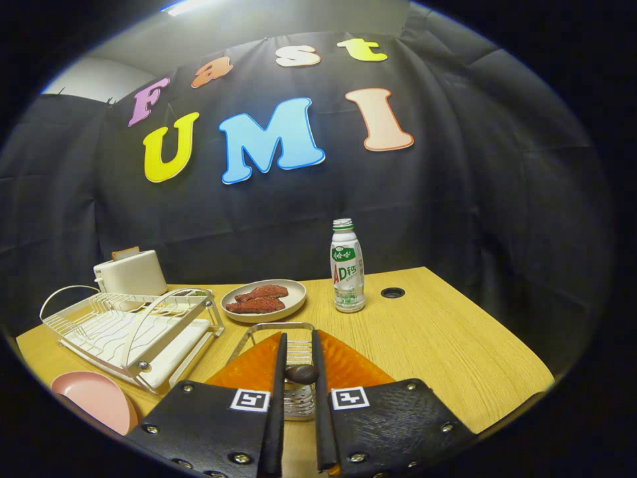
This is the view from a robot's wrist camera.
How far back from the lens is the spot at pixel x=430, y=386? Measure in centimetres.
16.1 centimetres
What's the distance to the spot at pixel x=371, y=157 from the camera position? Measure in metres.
0.593 metres
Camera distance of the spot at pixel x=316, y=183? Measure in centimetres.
61.5 centimetres
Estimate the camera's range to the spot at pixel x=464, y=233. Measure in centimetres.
59.1 centimetres
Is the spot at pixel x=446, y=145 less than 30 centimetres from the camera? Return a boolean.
false
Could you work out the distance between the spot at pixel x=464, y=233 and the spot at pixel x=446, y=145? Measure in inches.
13.2 inches
